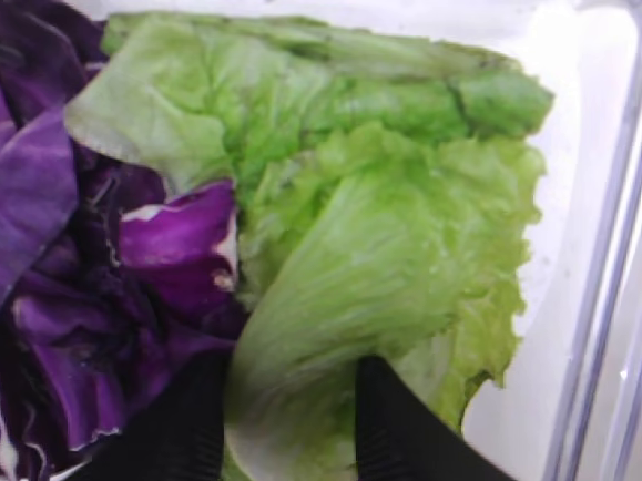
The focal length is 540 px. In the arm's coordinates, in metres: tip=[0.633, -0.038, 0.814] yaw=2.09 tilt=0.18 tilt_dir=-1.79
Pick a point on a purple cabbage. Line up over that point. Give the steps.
Purple cabbage: pixel (43, 278)
Spot straight below the gripper: (289, 398)
Error right in the image: about -0.059 m
Error up in the image: about 0.022 m
Image right, in the arm's axes = (cos(yaw), sin(yaw)) = (cos(2.09), sin(2.09)) = (-0.496, 0.868)
Image up, in the arm's axes = (-sin(yaw), cos(yaw)) = (-0.868, -0.496)
Move = error right * image right + error up * image up = -0.059 * (-0.496, 0.868) + 0.022 * (-0.868, -0.496) = (0.010, -0.062) m
Goal = tip + move = (0.633, -0.038) + (0.010, -0.062) = (0.643, -0.100) m
Length of the move = sqrt(0.010^2 + (-0.062)^2) = 0.063 m
Lined up already (within 0.02 m)? 0.063 >= 0.02, so no
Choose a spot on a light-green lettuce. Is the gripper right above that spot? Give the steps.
Light-green lettuce: pixel (377, 222)
Spot straight below the gripper: (289, 398)
Error right in the image: about 0.016 m
Error up in the image: about 0.043 m
Image right, in the arm's axes = (cos(yaw), sin(yaw)) = (cos(2.09), sin(2.09)) = (-0.496, 0.868)
Image up, in the arm's axes = (-sin(yaw), cos(yaw)) = (-0.868, -0.496)
Move = error right * image right + error up * image up = 0.016 * (-0.496, 0.868) + 0.043 * (-0.868, -0.496) = (-0.045, -0.007) m
Goal = tip + move = (0.633, -0.038) + (-0.045, -0.007) = (0.588, -0.045) m
Length of the move = sqrt((-0.045)^2 + (-0.007)^2) = 0.046 m
Lined up (within 0.02 m)? 0.046 >= 0.02, so no
